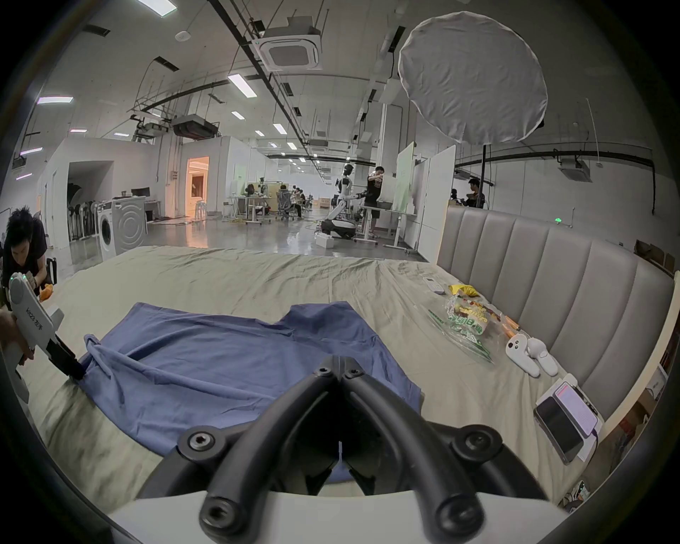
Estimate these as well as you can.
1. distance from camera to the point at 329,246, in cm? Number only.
327.9
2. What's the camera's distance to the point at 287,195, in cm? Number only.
595.1
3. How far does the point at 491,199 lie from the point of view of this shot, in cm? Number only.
605.5
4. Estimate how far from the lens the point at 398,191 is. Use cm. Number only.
406.8
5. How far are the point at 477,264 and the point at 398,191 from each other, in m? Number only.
3.836
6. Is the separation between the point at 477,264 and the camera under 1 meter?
Yep
